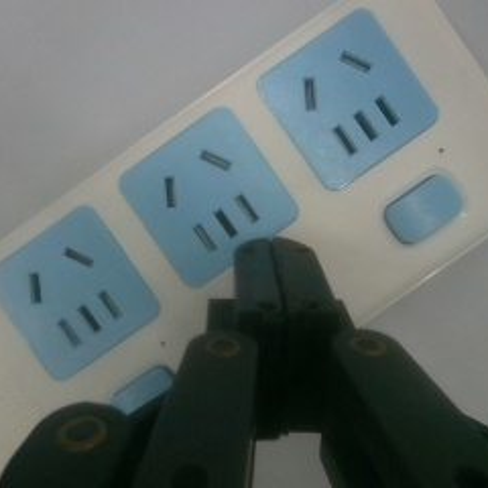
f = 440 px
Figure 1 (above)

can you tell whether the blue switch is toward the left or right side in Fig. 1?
Right
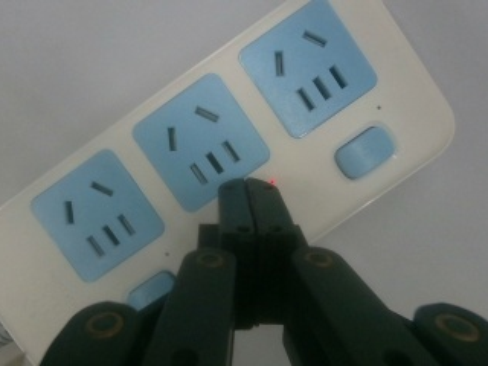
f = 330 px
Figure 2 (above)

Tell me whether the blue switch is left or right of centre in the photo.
Right
